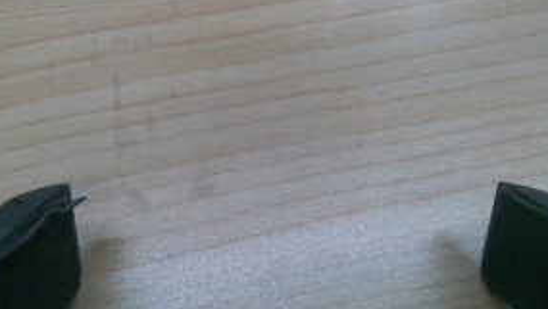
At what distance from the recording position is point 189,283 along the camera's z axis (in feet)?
0.321

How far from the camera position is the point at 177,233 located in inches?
4.06

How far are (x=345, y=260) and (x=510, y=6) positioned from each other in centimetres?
10.6

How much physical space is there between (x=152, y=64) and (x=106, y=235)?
0.055 meters

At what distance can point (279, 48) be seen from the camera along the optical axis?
133 mm

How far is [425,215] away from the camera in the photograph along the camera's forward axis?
11.0 centimetres

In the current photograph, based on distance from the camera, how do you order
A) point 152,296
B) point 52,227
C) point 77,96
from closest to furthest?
point 52,227 → point 152,296 → point 77,96

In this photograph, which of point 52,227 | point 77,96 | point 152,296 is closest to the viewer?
point 52,227

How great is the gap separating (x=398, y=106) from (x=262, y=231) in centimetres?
5.5

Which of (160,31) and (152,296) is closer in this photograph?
(152,296)

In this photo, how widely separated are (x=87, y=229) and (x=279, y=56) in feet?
0.248

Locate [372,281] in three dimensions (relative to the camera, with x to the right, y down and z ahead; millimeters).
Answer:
(23, 31, 102)

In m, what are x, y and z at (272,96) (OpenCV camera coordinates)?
(-0.001, -0.017, 0.124)

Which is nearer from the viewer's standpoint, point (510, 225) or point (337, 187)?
point (510, 225)

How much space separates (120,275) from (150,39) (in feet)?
0.244

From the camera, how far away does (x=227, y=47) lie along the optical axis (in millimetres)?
132

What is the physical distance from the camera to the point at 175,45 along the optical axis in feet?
0.430

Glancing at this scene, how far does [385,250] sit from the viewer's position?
10.5 cm

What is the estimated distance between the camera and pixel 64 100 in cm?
11.9

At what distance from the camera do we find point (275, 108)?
0.122 m

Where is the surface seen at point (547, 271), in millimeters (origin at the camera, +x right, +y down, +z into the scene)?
(46, 20, 73)
